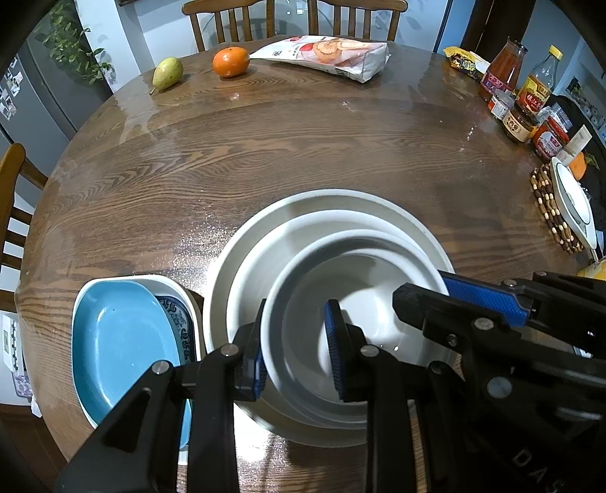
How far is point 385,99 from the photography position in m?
0.271

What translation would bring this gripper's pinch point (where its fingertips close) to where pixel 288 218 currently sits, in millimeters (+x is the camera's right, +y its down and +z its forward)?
(-9, -52, 2)

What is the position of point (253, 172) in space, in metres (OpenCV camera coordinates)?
(-0.050, -0.073, 0.214)

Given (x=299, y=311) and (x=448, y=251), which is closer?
(x=299, y=311)

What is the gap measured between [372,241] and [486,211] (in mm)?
207

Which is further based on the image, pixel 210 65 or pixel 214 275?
pixel 210 65

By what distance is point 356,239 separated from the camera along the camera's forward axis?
4.00 inches

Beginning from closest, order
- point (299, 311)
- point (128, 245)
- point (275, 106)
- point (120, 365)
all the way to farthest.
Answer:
point (299, 311) < point (120, 365) < point (128, 245) < point (275, 106)

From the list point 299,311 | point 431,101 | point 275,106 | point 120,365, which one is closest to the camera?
point 299,311

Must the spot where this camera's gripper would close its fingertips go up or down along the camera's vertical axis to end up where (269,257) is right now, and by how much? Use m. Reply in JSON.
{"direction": "up", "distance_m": 0.030}

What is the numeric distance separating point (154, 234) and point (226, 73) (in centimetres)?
28.2

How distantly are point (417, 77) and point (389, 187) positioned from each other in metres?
0.318

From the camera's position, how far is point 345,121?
0.805 feet

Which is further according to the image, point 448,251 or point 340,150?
point 340,150

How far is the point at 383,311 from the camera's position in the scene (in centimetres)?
12.3

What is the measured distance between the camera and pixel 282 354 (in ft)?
0.271

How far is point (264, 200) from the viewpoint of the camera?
0.201 m

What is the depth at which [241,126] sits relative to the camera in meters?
0.243

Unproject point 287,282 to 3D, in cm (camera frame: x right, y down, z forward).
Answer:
(-0.7, 1.4, 9.1)

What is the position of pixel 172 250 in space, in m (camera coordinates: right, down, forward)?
(-0.117, 0.002, 0.183)

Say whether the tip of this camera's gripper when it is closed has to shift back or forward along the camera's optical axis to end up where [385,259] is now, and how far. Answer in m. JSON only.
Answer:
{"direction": "back", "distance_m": 0.023}

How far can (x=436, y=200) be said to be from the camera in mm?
205

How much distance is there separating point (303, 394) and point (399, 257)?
75 mm

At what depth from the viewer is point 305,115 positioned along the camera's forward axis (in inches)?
9.82

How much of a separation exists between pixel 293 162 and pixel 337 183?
0.049 metres

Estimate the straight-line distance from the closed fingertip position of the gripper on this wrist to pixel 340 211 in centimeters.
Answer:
6.0

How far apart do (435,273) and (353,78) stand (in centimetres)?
32.5
